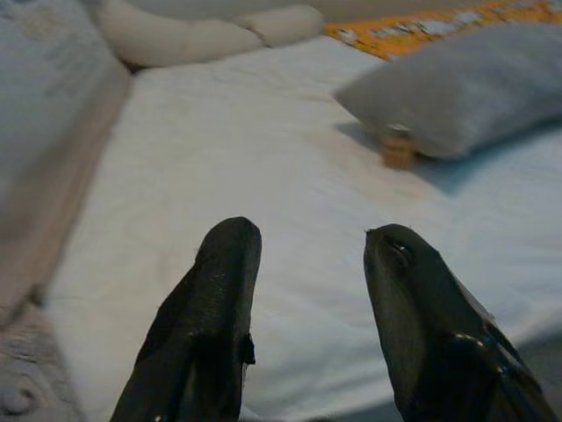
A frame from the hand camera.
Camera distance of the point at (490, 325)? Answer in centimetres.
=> It's roughly 6.3 centimetres from the lens.
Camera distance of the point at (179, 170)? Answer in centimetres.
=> It's roughly 57.9 centimetres from the lens.
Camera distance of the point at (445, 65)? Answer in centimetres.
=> It's roughly 46.5 centimetres from the lens.
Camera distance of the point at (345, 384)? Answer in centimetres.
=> It's roughly 30.3 centimetres from the lens.
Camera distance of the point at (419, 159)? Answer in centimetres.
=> It's roughly 52.5 centimetres from the lens.
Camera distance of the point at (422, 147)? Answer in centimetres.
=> It's roughly 46.5 centimetres from the lens.
